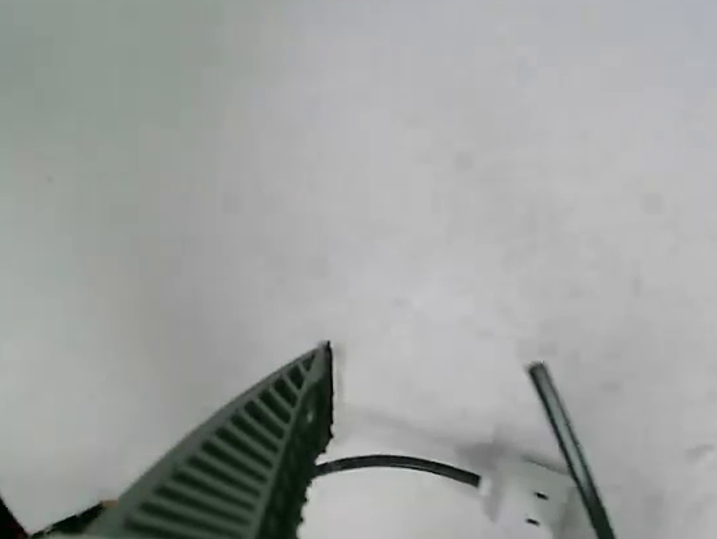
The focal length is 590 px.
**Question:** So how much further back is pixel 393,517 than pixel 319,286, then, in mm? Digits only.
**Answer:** 44

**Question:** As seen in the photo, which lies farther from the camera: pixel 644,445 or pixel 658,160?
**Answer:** pixel 644,445

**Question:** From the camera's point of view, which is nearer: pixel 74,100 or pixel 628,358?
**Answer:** pixel 74,100

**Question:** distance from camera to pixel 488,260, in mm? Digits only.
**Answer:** 251

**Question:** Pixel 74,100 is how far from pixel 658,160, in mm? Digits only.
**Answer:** 230

